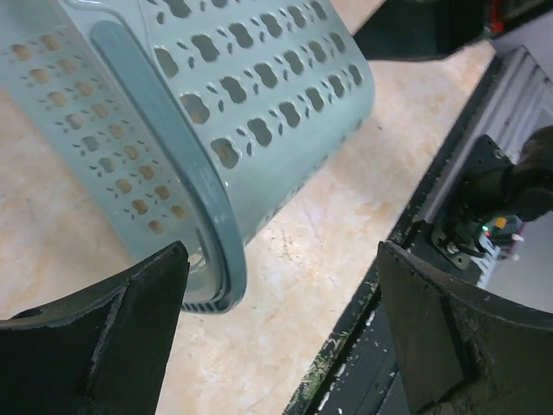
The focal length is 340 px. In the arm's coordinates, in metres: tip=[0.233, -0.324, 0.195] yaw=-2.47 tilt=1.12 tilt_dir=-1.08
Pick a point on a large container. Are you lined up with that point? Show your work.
Large container: pixel (204, 120)
Spot straight below the gripper: (218, 268)
Gap right in the image ≈ -0.037 m
Gap up in the image ≈ 0.056 m
Image right, in the arm's axes = (cos(yaw), sin(yaw)) = (cos(-2.47), sin(-2.47)) = (-0.783, -0.622)
Image up, in the arm's axes = (-sin(yaw), cos(yaw)) = (0.622, -0.783)
Move = gap right × image right + gap up × image up = -0.037 × (-0.783, -0.622) + 0.056 × (0.622, -0.783) = (0.064, -0.021) m
New position = tip + move = (0.233, -0.324) + (0.064, -0.021) = (0.297, -0.345) m
Length of the move = √(0.064² + (-0.021)²) = 0.067 m
Lined up (within 0.02 m)? 0.067 ≥ 0.02, so no
